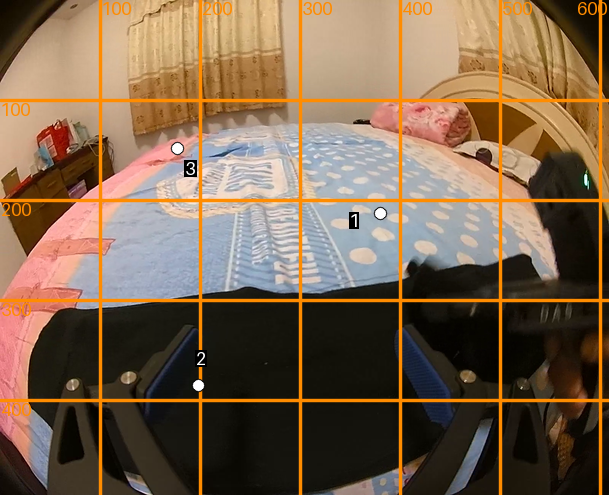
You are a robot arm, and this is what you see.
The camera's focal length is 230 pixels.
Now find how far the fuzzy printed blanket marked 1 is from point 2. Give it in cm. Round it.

32 cm

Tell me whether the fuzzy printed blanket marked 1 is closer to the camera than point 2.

No

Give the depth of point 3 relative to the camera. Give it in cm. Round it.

81 cm

